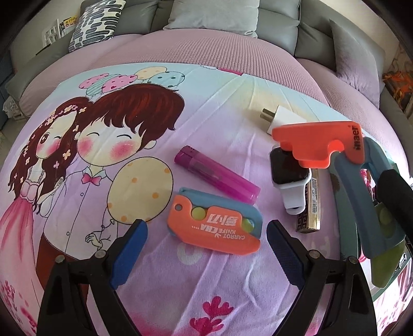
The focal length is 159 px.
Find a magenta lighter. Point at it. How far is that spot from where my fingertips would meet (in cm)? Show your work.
Where the fingertips would meet: at (205, 219), depth ≈ 13.1 cm
Magenta lighter: at (217, 178), depth ≈ 13.6 cm
Forward = object depth - fingertip depth = 13.6 - 13.1 = 0.5 cm
Right of the fingertips ≈ 1.0 cm
Down from the fingertips ≈ -3.4 cm
Straight-line distance = √(forward² + right² + down²) = √(0.5² + 1.0² + (-3.4)²) = 3.6 cm
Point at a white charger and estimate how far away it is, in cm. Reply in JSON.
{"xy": [284, 119], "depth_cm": 15.8}
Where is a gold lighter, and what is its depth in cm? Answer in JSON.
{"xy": [312, 207], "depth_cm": 11.9}
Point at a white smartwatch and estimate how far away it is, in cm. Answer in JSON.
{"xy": [289, 176], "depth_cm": 10.4}
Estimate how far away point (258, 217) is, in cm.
11.4
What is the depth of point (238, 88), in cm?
21.1
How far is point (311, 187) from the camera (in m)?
0.13
